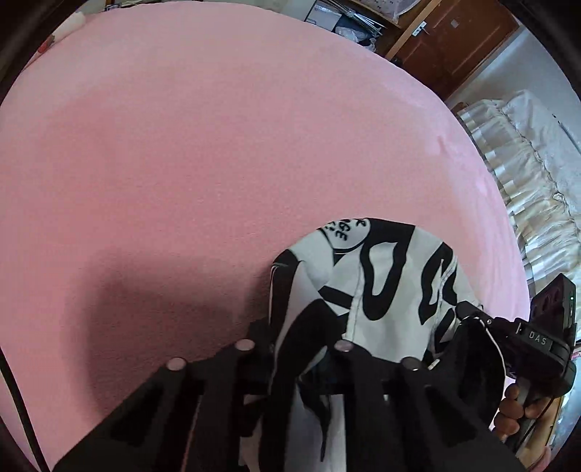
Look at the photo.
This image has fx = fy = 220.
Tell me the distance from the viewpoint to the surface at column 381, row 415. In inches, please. approximately 1.8 in
